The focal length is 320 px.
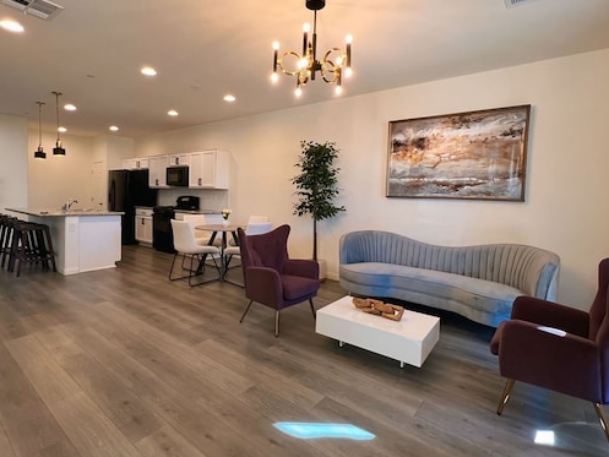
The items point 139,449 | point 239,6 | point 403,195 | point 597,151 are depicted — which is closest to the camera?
point 139,449

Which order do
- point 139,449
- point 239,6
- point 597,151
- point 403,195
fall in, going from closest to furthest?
point 139,449
point 239,6
point 597,151
point 403,195

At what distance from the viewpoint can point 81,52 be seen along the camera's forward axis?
3.29 meters

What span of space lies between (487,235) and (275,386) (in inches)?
119

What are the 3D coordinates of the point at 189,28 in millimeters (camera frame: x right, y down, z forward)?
(-1056, -1834, 2775)

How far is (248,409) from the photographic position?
2.02 m

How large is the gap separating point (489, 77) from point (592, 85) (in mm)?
950

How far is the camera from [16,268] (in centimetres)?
501

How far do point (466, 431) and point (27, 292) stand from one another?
4.90 meters

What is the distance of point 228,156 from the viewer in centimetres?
641

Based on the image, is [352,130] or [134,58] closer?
[134,58]

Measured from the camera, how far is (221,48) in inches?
125

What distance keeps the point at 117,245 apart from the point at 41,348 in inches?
124

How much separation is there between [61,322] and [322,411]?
2.74 metres

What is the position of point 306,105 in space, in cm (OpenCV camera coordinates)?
(4, -210, 525)

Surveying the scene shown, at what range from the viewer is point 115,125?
705 centimetres

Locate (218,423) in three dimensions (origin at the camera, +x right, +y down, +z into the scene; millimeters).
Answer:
(-505, 1131, 1899)

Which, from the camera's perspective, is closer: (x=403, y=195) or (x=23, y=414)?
(x=23, y=414)

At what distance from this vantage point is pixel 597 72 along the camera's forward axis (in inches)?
123

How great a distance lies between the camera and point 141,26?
275 cm

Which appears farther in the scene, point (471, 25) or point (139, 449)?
point (471, 25)

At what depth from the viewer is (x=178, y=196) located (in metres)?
7.53

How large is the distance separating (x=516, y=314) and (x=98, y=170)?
9720mm
